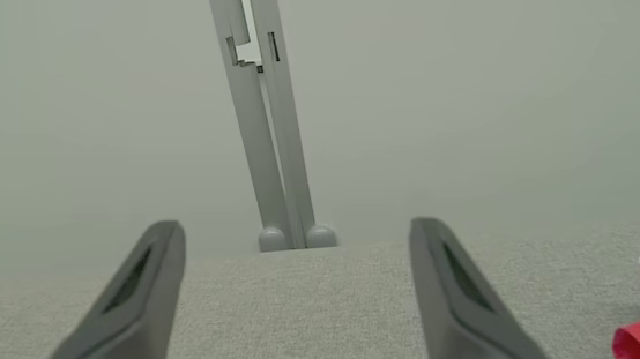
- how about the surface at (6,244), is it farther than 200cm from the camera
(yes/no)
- No.
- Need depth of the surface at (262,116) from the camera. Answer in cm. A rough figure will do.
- Maybe 74cm.
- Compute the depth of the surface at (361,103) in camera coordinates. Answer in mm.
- The depth is 716mm.
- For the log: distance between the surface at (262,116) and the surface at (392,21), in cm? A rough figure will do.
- They're about 20cm apart.
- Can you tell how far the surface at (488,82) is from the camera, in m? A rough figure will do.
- Maybe 0.69m.
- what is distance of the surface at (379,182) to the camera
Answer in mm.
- Approximately 757mm.
